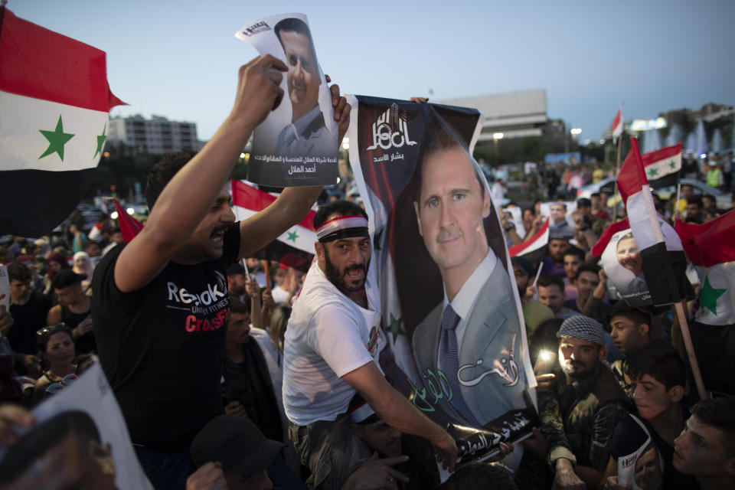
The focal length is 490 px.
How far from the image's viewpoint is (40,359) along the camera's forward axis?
15.8ft

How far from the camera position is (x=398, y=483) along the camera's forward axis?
266 centimetres

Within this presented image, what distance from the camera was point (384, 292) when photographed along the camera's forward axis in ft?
9.58

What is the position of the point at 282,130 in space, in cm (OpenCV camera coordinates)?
(-33, -44, 191)

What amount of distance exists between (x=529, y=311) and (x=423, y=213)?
2490 millimetres

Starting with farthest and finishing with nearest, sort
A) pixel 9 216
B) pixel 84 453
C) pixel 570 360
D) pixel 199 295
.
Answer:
pixel 570 360 > pixel 9 216 > pixel 199 295 > pixel 84 453

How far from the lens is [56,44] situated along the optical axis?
105 inches

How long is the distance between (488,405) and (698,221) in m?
8.85

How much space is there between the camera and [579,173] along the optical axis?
25.8m

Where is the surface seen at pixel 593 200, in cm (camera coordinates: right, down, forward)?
(543, -106, 1184)

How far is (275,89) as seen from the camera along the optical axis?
63.6 inches

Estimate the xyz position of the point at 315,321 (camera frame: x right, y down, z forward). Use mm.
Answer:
(-250, 367, 2355)

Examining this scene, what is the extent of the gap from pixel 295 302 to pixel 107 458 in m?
1.59

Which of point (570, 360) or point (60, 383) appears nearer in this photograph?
point (60, 383)

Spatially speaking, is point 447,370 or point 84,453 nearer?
point 84,453

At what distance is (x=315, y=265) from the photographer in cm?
281

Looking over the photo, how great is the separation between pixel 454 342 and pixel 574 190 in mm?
21190

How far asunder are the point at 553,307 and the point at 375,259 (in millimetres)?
3165

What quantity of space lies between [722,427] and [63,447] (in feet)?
8.74

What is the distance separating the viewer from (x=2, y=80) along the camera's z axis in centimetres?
247

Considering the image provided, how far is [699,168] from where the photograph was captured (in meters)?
25.4

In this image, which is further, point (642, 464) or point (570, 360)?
point (570, 360)

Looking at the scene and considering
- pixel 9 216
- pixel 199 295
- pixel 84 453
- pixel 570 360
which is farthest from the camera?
pixel 570 360
